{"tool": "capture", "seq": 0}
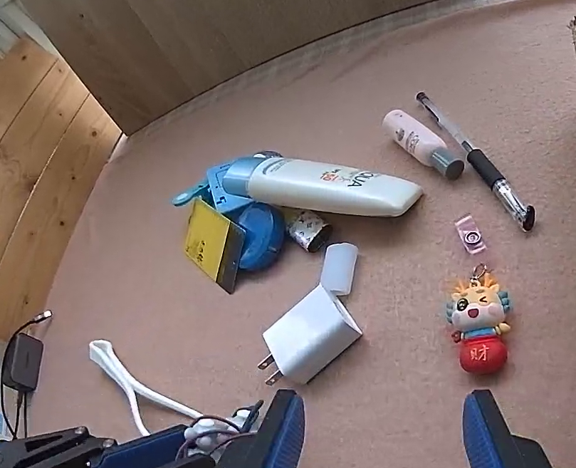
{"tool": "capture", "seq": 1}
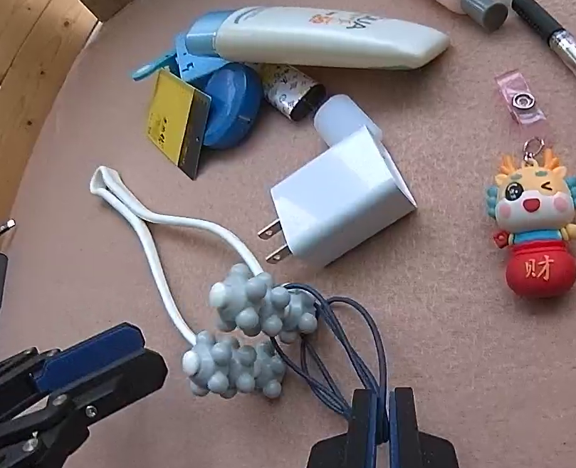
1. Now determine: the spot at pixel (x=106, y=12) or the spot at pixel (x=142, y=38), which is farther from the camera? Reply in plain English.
The spot at pixel (x=106, y=12) is further away.
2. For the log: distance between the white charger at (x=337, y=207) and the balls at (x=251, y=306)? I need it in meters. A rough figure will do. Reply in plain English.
approx 0.05 meters
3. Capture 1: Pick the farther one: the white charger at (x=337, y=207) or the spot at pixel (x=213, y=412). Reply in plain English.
That would be the spot at pixel (x=213, y=412).
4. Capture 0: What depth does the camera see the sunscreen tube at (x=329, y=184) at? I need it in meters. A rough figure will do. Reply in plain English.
I'd say 0.27 meters.
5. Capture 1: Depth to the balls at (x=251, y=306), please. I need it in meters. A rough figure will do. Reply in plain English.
About 0.15 meters.
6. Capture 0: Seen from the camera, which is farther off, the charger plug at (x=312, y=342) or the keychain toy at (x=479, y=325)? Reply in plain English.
That's the charger plug.
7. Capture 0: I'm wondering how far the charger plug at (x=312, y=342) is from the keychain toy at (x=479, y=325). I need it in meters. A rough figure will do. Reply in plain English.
Around 0.09 meters.
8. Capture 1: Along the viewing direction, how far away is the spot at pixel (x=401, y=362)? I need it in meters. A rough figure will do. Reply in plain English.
0.15 meters from the camera.
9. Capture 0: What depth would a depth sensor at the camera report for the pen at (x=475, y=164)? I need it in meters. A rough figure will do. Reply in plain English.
It's about 0.25 meters away.
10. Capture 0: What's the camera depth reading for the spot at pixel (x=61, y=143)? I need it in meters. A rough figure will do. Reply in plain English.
Looks like 0.64 meters.
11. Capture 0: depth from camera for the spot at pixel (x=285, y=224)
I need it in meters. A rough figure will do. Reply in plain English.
Its depth is about 0.31 meters.
